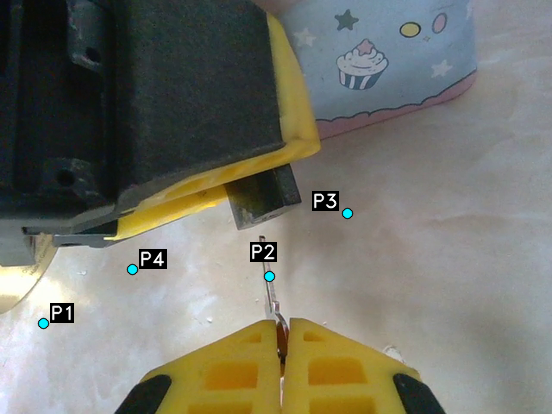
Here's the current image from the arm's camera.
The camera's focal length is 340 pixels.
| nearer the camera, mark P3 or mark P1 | Mark P3. |
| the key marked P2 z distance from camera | 13 centimeters. |
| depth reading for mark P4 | 18 centimeters. |
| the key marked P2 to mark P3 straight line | 4 centimeters. |
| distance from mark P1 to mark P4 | 7 centimeters. |
